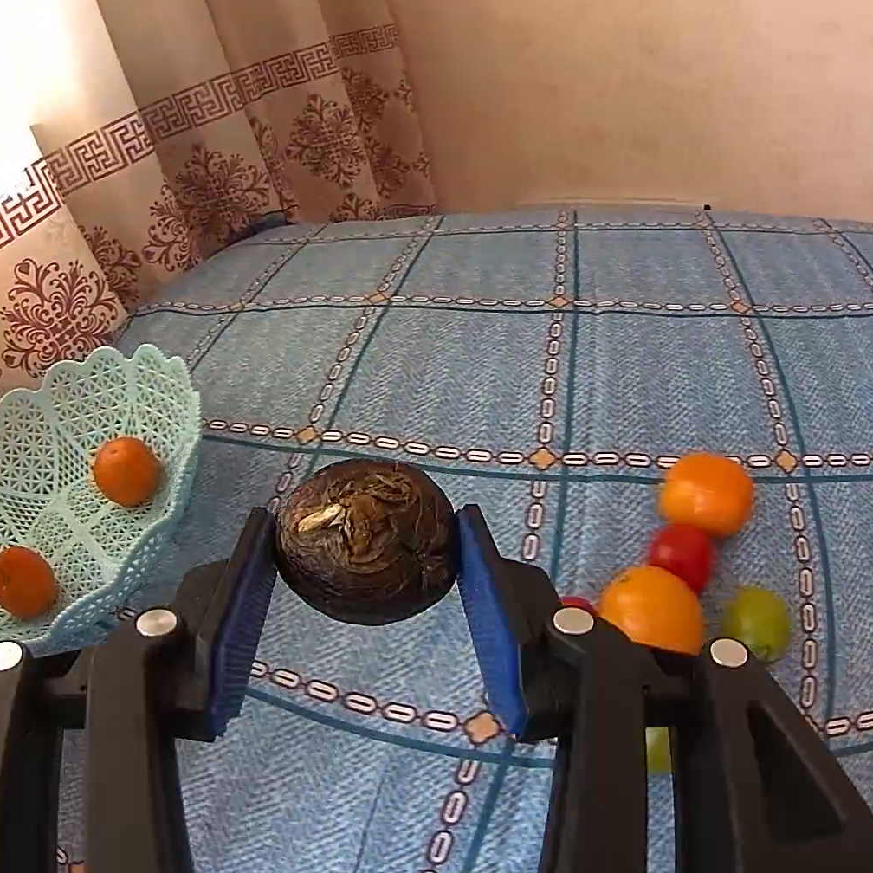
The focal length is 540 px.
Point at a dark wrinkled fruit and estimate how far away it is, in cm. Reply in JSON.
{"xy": [367, 533], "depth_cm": 10.3}
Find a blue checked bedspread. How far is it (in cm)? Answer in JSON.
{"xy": [540, 358], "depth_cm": 29.4}
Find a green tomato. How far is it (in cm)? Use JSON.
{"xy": [757, 616], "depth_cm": 13.5}
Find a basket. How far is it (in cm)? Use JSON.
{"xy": [40, 440], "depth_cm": 31.9}
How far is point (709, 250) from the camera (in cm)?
33.7
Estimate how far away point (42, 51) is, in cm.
35.7
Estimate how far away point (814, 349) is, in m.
0.23
